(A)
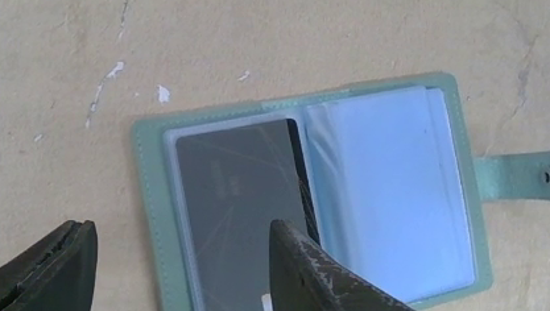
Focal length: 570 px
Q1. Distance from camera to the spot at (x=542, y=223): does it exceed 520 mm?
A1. No

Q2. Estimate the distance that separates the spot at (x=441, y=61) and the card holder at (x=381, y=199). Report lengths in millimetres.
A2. 79 mm

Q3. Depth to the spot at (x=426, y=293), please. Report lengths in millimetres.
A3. 266 mm

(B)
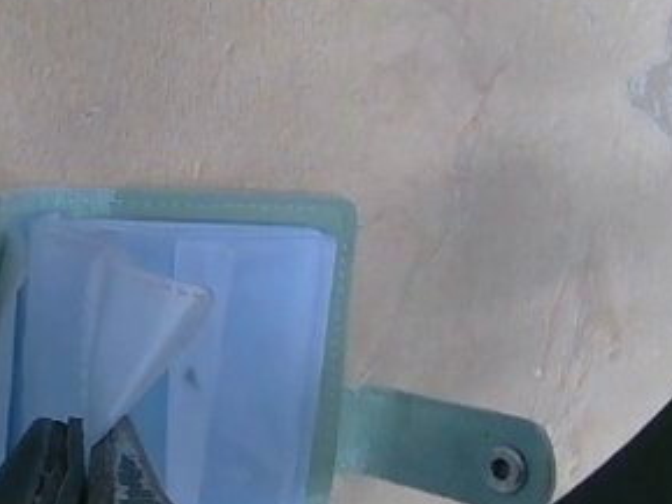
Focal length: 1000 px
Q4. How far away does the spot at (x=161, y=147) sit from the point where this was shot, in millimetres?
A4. 192 mm

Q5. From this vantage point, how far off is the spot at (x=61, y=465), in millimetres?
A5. 113 mm

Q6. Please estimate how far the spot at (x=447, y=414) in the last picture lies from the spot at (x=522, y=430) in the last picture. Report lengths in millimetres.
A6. 19 mm

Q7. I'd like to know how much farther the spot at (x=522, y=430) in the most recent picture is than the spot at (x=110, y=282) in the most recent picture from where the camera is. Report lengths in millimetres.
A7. 31 mm

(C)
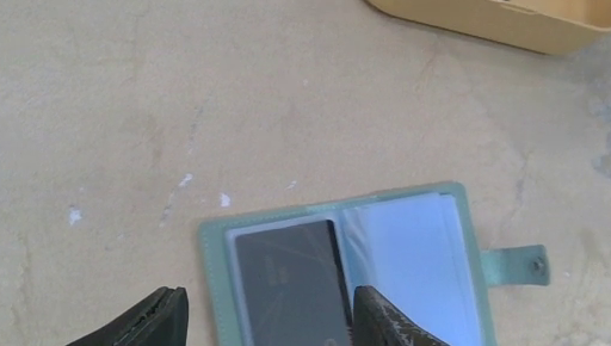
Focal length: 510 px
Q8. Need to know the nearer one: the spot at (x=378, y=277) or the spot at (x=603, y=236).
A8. The spot at (x=378, y=277)

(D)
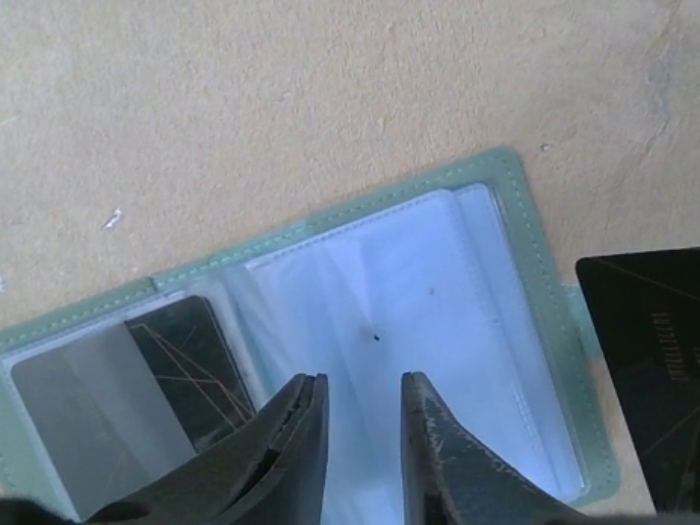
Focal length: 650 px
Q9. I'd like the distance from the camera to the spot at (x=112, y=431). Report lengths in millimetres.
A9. 172 mm

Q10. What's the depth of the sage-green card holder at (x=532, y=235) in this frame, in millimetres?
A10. 171 mm

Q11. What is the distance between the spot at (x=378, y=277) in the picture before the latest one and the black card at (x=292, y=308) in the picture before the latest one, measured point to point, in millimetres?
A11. 50 mm

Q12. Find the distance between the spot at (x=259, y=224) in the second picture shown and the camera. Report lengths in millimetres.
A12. 207 mm

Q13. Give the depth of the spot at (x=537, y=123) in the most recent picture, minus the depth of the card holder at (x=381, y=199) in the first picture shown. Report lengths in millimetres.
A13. -84 mm

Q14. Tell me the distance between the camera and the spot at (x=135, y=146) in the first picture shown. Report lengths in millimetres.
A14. 224 mm

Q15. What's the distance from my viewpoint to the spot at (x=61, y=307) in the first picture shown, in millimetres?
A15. 106 mm

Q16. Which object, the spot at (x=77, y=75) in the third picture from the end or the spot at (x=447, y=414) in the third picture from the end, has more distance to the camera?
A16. The spot at (x=447, y=414) in the third picture from the end

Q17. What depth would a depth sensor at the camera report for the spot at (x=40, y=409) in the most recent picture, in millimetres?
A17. 173 mm

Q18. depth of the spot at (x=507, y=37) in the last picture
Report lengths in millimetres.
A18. 170 mm

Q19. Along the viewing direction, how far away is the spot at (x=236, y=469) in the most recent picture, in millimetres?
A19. 87 mm

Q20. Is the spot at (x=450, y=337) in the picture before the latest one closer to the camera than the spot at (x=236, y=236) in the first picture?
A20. No

